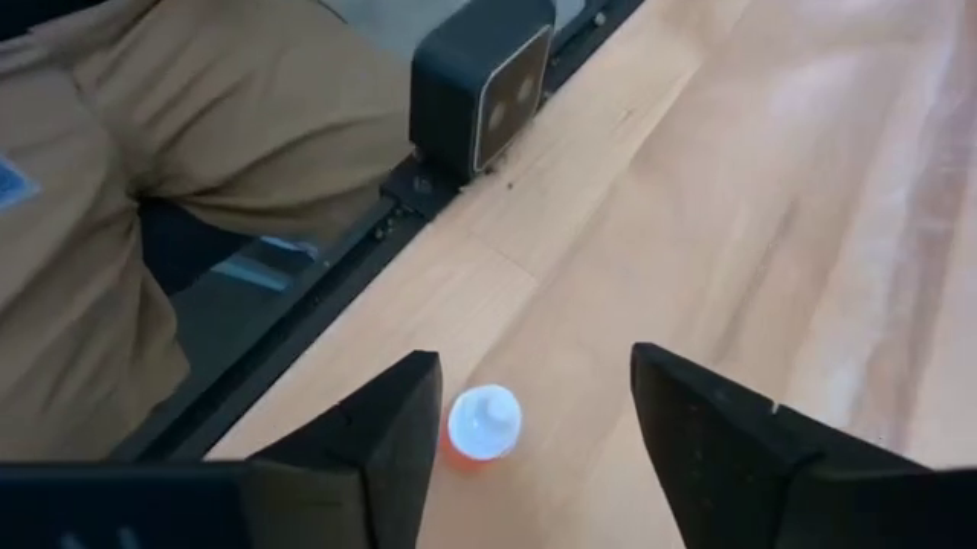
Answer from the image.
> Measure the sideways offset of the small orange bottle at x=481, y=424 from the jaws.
Left by 1.3 centimetres.
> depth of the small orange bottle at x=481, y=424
11.6 centimetres.
